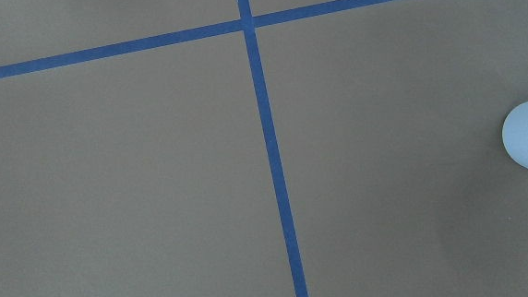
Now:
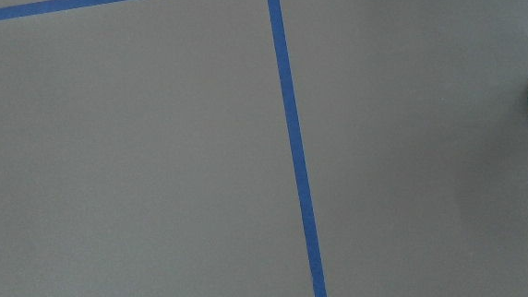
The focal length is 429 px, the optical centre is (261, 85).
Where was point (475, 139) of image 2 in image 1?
[454, 176]
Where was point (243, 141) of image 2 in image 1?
[229, 187]
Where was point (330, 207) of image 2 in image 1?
[316, 248]
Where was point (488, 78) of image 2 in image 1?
[463, 117]
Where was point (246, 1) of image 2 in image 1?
[226, 52]
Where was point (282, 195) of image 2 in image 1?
[268, 238]
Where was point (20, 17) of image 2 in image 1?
[11, 76]
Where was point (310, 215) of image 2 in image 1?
[297, 257]
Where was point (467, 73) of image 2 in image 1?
[442, 112]
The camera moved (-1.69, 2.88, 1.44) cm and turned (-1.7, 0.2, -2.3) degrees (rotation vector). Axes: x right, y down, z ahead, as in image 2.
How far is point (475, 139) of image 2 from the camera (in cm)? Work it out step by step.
In image 1: (454, 176)
Lens distortion: small
Corrected for the turn = (454, 176) rotated by (1.7, -0.2, 2.3) degrees = (448, 170)
Parallax in y = 170 - 139 = 31 px
Pixels from centre = 170 - 85 = 85 px
Depth = (focal length * move down - pixels from centre * move ahead) / parallax = (429 * 2.88 - 85 * 1.44) / 31 = (1235.52 - 122.4) / 31 = 1113.12 / 31 = 35.9 cm
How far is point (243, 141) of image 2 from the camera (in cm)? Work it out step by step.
In image 1: (229, 187)
Lens distortion: small
Corrected for the turn = (229, 187) rotated by (1.7, -0.2, 2.3) degrees = (224, 172)
Parallax in y = 172 - 141 = 31 px
Pixels from centre = 172 - 85 = 87 px
Depth = (focal length * move down - pixels from centre * move ahead) / parallax = (429 * 2.88 - 87 * 1.44) / 31 = (1235.52 - 125.28) / 31 = 1110.24 / 31 = 35.8 cm
